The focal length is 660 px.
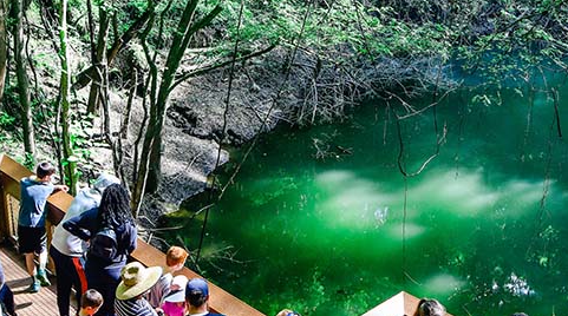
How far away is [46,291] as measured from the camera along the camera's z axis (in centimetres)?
664

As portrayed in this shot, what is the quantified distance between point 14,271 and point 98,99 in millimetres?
5706

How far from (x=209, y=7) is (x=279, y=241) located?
4.83m

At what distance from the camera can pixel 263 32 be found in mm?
11173

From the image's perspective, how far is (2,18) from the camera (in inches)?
454

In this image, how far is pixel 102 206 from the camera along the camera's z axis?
17.1 feet

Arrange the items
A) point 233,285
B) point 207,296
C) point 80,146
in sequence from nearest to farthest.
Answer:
1. point 207,296
2. point 80,146
3. point 233,285

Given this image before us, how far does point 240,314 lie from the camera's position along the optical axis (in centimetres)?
460

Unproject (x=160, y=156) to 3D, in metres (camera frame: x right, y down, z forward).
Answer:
(-2.28, -0.05, 13.32)

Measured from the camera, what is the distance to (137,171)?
10.5m

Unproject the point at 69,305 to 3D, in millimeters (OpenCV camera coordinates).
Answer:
(-1742, 1225, 6074)

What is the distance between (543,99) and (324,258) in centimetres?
1025

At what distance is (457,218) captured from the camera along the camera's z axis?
13723 millimetres

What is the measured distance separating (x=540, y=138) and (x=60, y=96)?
509 inches

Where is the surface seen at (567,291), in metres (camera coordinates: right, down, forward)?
(5.08, 2.44, 11.38)

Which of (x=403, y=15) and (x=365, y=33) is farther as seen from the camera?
(x=403, y=15)

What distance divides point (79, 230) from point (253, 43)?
7.16 metres

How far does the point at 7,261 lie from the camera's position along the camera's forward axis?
7.18 metres

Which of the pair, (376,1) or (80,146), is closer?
(80,146)

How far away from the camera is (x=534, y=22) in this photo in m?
11.5

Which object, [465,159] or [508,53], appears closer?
[508,53]

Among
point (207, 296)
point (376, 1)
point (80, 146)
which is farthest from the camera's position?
point (376, 1)

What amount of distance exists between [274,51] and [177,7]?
3.36 metres
